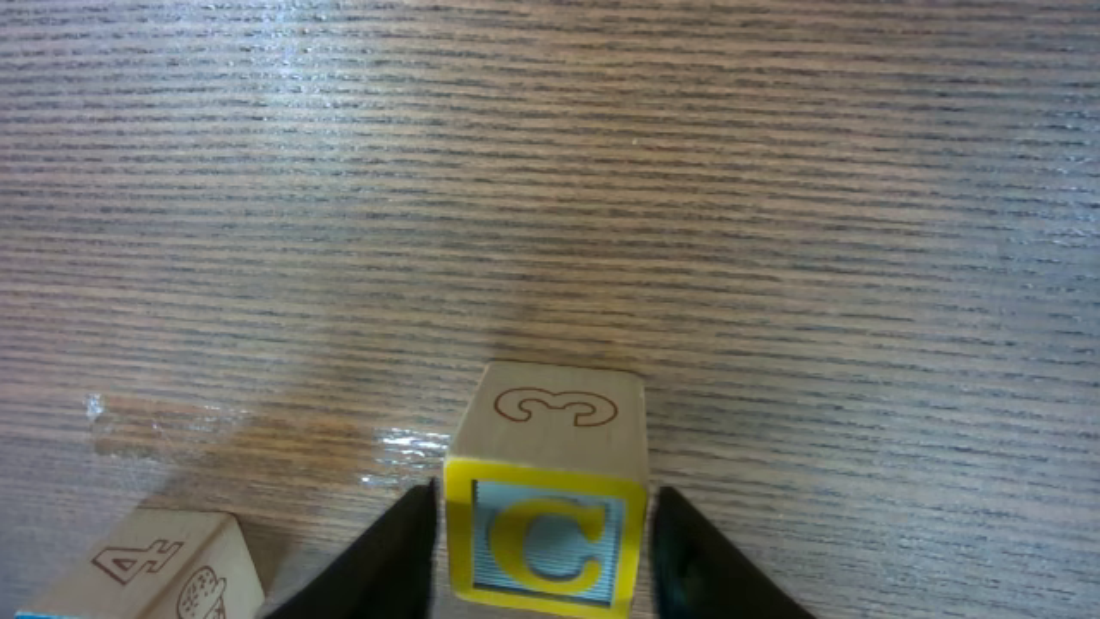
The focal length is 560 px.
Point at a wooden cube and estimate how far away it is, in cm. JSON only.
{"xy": [547, 463], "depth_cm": 8.0}
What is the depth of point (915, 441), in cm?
10.3
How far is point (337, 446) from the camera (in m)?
0.12
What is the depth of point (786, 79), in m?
0.08
